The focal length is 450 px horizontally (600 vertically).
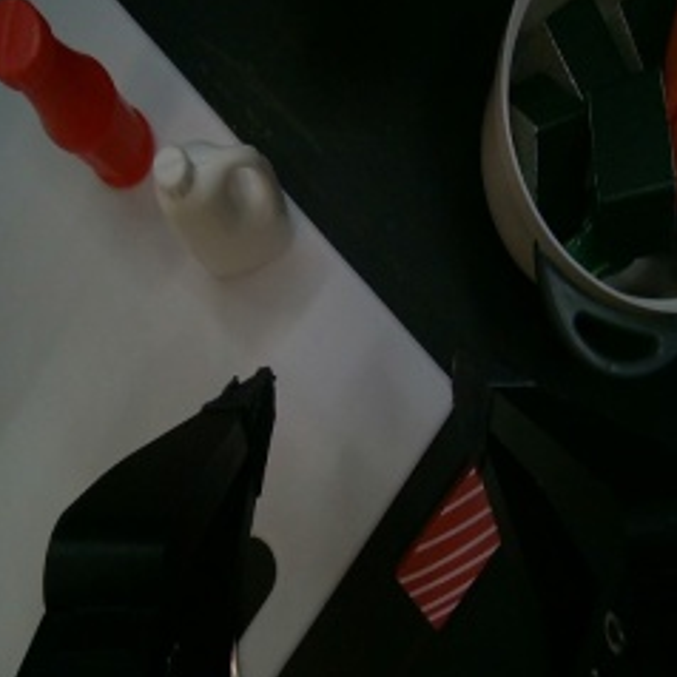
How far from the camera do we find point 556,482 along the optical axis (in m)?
0.09

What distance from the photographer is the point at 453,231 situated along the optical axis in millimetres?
214

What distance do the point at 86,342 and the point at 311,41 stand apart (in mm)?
157

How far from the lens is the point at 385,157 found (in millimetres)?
218

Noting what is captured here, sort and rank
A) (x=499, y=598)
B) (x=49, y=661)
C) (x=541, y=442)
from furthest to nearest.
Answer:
1. (x=499, y=598)
2. (x=541, y=442)
3. (x=49, y=661)

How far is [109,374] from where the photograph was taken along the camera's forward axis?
21.1 cm

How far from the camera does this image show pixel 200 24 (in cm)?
22.7

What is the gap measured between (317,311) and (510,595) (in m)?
0.13

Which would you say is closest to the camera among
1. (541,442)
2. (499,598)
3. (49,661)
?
(49,661)

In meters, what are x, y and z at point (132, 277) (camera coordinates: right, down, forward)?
(-0.098, -0.022, 0.213)

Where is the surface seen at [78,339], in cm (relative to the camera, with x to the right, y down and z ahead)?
(-12.4, 0.0, 21.3)

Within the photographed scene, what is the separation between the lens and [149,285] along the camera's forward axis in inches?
8.34

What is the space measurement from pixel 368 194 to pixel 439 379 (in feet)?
0.25

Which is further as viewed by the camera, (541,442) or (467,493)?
(467,493)

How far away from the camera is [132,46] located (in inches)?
8.63

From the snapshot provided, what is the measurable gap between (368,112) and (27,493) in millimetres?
214

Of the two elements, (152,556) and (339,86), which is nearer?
(152,556)

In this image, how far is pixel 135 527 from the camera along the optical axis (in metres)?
0.07

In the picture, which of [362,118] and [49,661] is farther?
[362,118]

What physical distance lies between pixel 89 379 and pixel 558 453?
0.668ft

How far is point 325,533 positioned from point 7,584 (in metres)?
0.15

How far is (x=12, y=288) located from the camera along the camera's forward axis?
0.709 ft

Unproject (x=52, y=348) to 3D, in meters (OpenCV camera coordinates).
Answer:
(-0.137, 0.004, 0.213)
